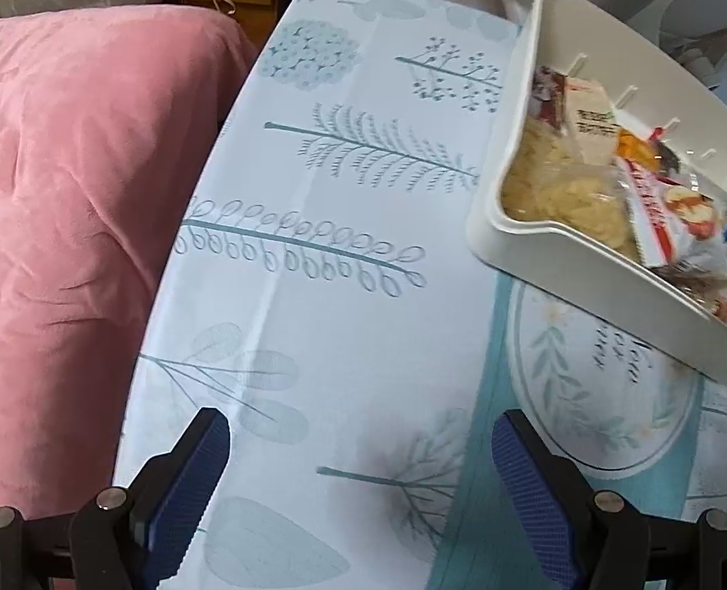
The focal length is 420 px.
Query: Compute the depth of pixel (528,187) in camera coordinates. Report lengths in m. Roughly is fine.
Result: 0.25 m.
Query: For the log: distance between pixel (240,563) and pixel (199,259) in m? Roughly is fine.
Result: 0.19 m.
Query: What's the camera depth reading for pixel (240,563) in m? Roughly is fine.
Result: 0.20 m.
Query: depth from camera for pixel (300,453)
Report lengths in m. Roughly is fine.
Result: 0.23 m.
